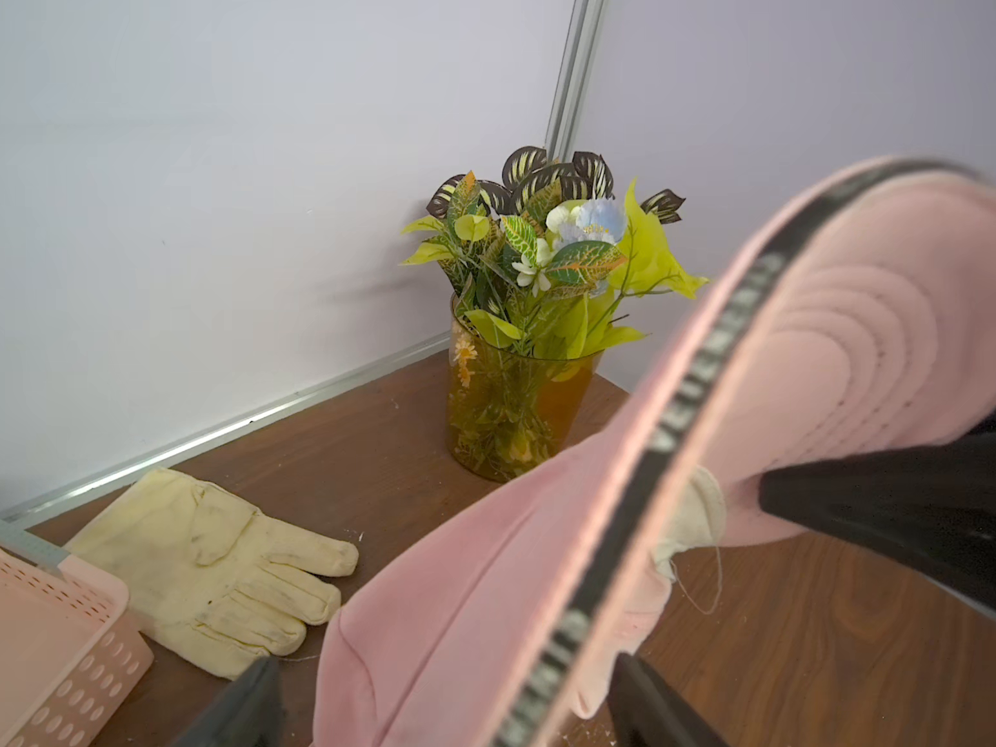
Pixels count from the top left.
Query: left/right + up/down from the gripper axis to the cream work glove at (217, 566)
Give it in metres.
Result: left by 0.20 metres and down by 0.19 metres
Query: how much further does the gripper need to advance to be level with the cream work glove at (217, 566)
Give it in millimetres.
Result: roughly 225 millimetres
